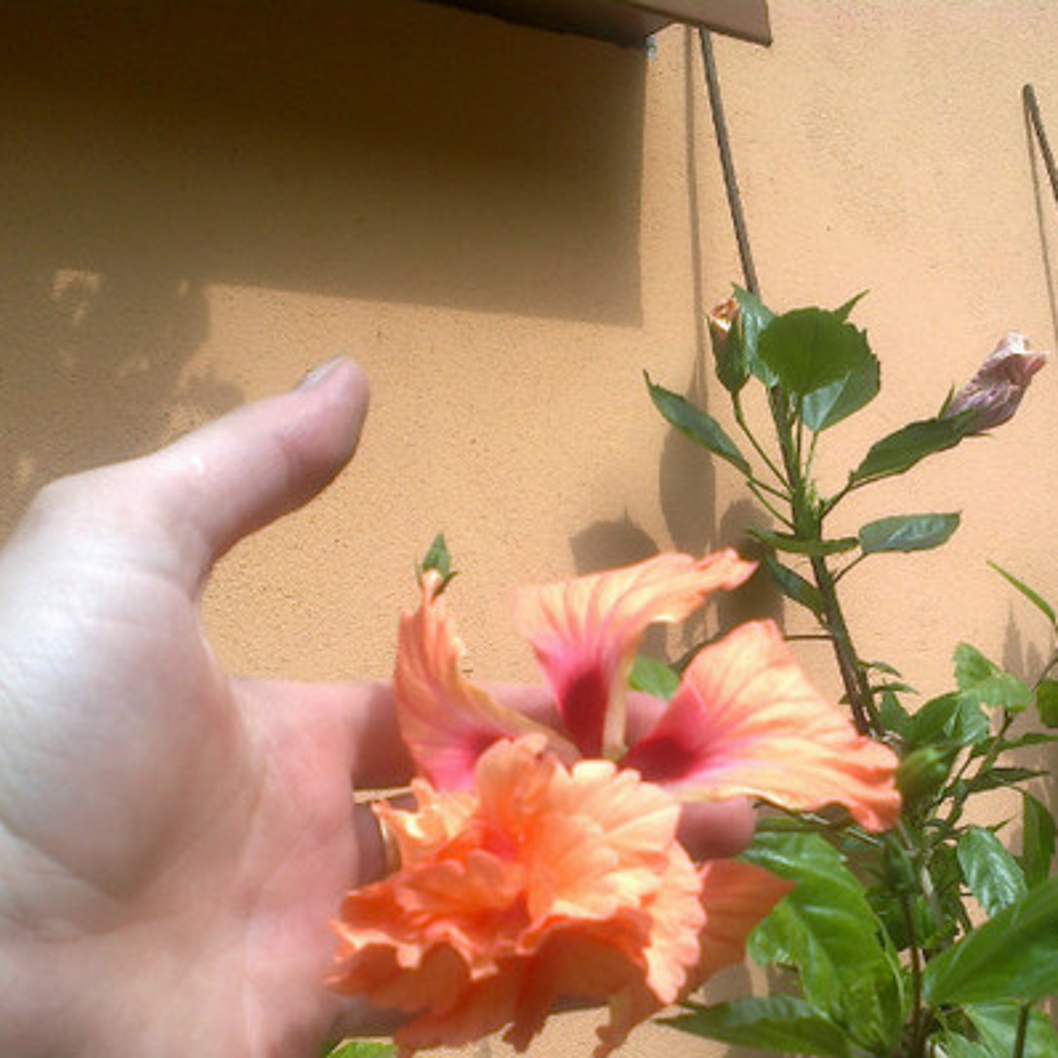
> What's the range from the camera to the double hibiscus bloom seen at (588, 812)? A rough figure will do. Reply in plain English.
In camera coordinates, the double hibiscus bloom seen at (588, 812) has a depth of 33 centimeters.
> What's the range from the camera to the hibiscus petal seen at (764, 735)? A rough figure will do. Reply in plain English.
In camera coordinates, the hibiscus petal seen at (764, 735) has a depth of 36 centimeters.
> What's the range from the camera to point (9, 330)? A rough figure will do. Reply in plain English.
In camera coordinates, point (9, 330) has a depth of 50 centimeters.
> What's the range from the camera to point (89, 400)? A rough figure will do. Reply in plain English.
In camera coordinates, point (89, 400) has a depth of 51 centimeters.
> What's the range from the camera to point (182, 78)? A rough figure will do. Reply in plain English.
In camera coordinates, point (182, 78) has a depth of 53 centimeters.
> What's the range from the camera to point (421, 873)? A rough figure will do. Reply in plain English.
In camera coordinates, point (421, 873) has a depth of 33 centimeters.
